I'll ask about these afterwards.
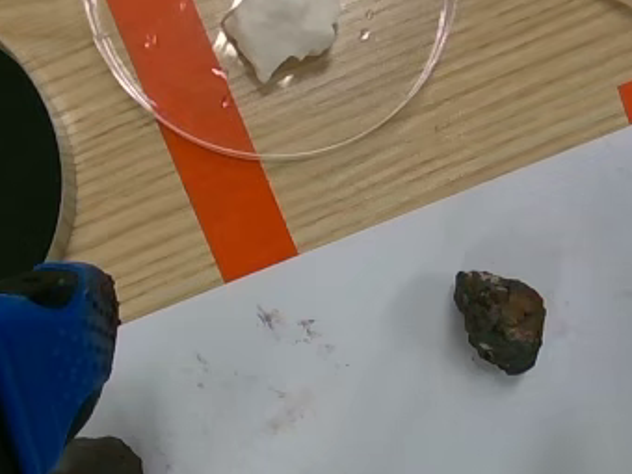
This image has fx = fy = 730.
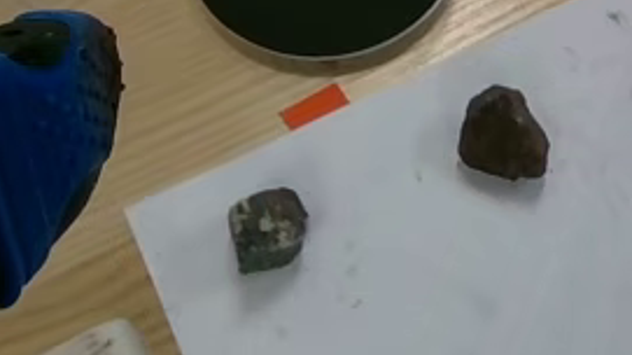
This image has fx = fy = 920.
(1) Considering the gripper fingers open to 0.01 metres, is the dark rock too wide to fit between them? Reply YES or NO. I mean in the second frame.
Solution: YES
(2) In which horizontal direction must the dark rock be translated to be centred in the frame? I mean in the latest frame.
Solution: Left
